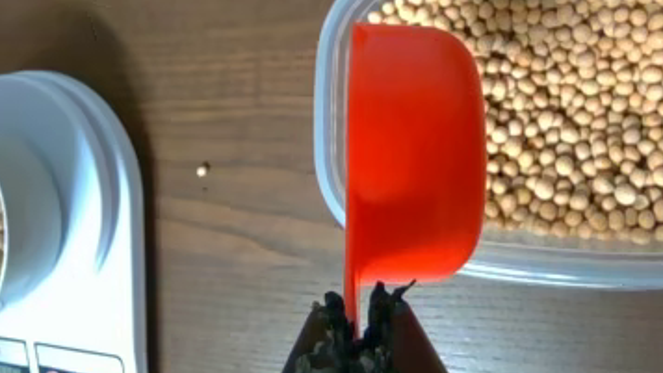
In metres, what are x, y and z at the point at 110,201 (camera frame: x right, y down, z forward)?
(-0.119, 0.008, 0.329)

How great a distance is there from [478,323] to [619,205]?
0.100 m

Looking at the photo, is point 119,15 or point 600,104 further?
point 119,15

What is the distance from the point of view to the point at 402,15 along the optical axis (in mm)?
232

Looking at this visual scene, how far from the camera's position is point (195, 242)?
348mm

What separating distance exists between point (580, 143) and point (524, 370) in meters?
0.116

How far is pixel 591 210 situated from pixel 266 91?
0.576 ft

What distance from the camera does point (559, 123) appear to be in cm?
23.5

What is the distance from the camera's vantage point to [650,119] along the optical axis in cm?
22.2

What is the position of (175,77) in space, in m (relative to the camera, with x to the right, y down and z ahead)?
(-0.089, -0.063, 0.343)

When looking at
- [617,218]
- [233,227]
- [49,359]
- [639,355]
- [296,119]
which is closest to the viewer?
[617,218]

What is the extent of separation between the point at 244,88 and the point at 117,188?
0.089 metres

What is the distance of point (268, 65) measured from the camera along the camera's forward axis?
1.051 ft

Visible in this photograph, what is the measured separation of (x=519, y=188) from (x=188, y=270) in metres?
0.200

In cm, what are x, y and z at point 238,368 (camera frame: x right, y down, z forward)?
(-5.1, 10.0, 34.5)

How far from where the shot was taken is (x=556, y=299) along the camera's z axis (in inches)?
10.95

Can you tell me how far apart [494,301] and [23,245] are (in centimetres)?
22.8

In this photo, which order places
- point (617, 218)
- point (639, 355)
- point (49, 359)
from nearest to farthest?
point (617, 218) < point (639, 355) < point (49, 359)

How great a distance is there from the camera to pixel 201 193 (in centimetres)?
34.4

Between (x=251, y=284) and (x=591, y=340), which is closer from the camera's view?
(x=591, y=340)

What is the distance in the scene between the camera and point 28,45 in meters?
0.383

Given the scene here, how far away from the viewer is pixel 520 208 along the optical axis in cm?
23.4

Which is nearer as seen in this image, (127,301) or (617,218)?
(617,218)
